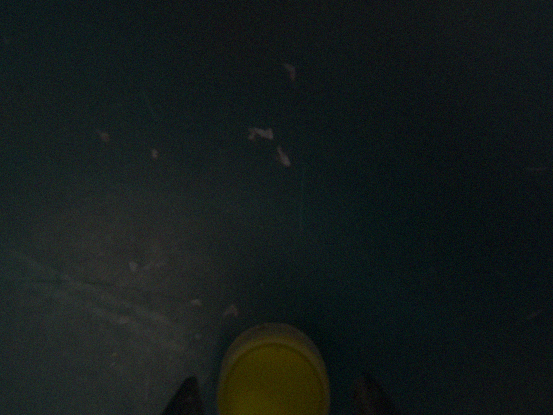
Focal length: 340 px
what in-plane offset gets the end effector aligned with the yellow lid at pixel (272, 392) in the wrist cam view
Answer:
Left 0 millimeters, then up 2 millimeters
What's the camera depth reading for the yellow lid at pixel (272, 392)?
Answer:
95 millimeters
